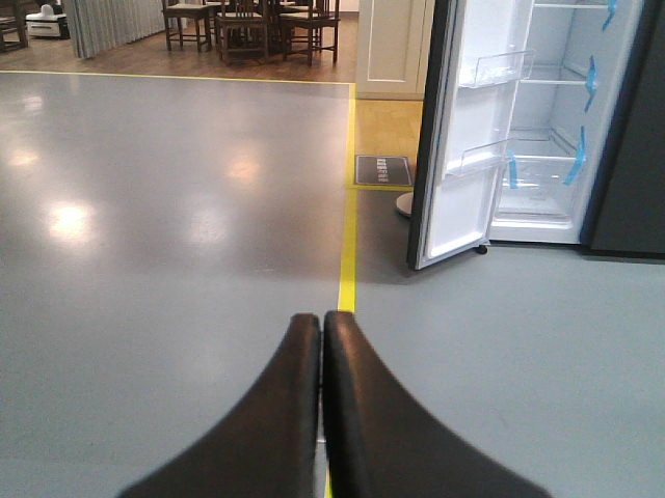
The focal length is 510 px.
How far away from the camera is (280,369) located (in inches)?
3.56

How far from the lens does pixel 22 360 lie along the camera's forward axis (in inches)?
56.12

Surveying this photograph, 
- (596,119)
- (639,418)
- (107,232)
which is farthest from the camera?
(107,232)

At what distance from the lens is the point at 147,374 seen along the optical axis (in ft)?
4.533

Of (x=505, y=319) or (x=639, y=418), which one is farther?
(x=505, y=319)

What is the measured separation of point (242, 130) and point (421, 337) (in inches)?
89.13

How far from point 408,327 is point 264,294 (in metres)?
0.487

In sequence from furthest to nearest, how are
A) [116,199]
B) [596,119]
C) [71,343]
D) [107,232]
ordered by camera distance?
[116,199], [107,232], [596,119], [71,343]

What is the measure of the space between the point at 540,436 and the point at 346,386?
1321 millimetres

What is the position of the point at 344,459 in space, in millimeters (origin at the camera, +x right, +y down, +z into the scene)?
(4, 36, 78)

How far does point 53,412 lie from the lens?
1.264 meters

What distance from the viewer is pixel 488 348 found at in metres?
1.482

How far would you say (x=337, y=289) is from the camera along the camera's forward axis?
1734 millimetres

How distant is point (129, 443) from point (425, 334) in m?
0.845

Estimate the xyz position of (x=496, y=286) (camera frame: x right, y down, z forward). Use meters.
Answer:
(0.599, 0.210, 1.761)

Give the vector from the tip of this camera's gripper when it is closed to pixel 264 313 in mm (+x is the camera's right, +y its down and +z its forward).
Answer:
(-178, 249, 1498)

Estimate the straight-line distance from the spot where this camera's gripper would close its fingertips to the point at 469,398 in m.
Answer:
1.314

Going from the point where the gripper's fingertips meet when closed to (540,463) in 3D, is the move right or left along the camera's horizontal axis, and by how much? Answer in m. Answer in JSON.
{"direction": "right", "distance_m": 0.486}

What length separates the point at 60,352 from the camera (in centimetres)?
145.8

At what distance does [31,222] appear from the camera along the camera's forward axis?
85.44 inches

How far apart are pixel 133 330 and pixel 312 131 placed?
2.122 m

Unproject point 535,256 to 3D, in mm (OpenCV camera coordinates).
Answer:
(809, 118, 1947)

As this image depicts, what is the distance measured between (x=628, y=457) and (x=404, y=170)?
5.925 feet

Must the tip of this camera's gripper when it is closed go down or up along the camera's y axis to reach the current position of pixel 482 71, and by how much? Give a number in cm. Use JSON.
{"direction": "up", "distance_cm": 49.2}

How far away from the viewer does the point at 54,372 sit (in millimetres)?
1384

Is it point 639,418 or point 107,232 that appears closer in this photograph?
point 639,418

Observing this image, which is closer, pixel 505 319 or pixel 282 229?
pixel 505 319
